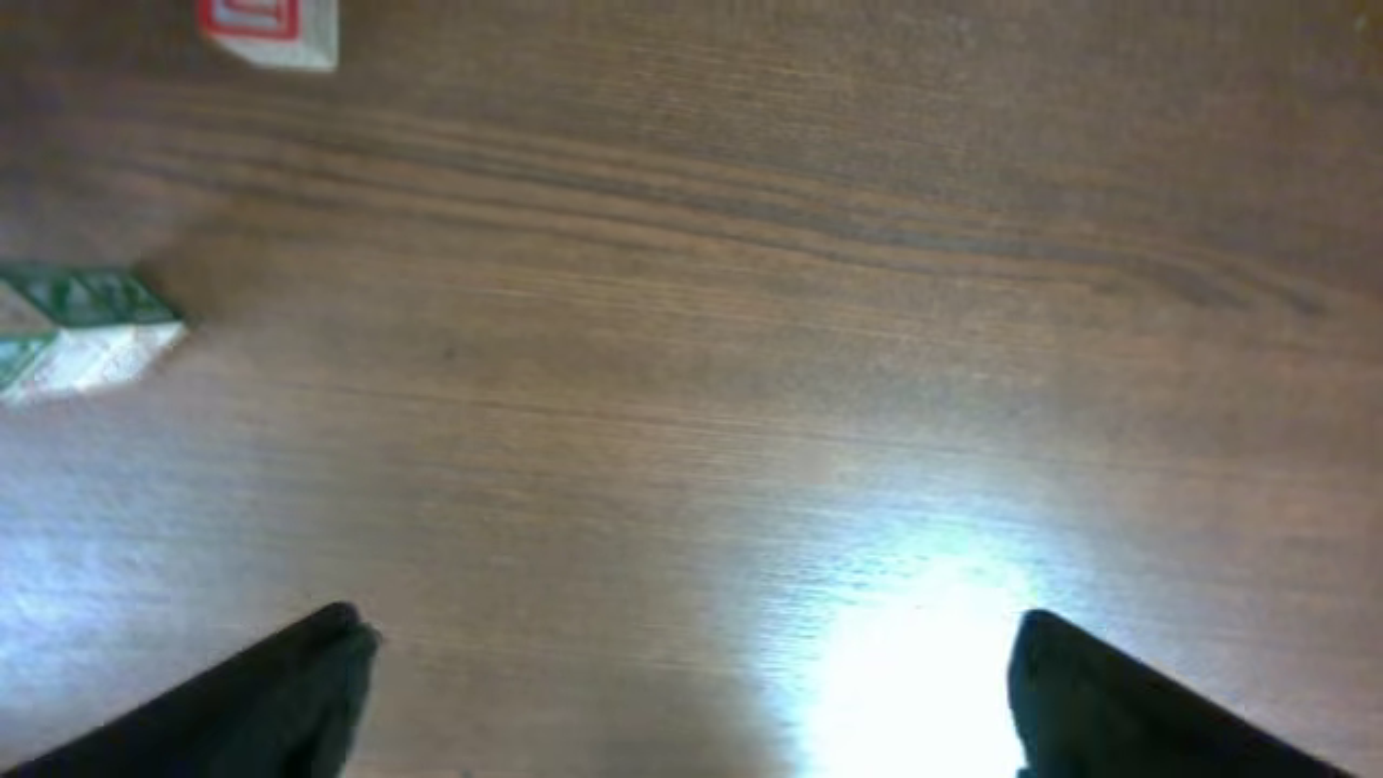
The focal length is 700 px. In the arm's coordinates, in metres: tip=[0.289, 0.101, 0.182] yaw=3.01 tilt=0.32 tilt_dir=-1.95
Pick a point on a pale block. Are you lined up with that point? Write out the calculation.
Pale block: pixel (76, 346)
Spot straight below the gripper: (649, 416)
Offset right in the image ≈ -0.182 m
Offset up in the image ≈ 0.031 m
Image right, in the arm's axes = (cos(yaw), sin(yaw)) = (cos(3.01), sin(3.01)) = (-0.991, 0.131)
Image up, in the arm's axes = (-sin(yaw), cos(yaw)) = (-0.131, -0.991)
Move = offset right × image right + offset up × image up = -0.182 × (-0.991, 0.131) + 0.031 × (-0.131, -0.991) = (0.176, -0.055) m
Goal = tip + move = (0.289, 0.101) + (0.176, -0.055) = (0.465, 0.046) m
Length of the move = √(0.176² + (-0.055)²) = 0.184 m
Lined up (within 0.02 m)? 0.184 ≥ 0.02, so no
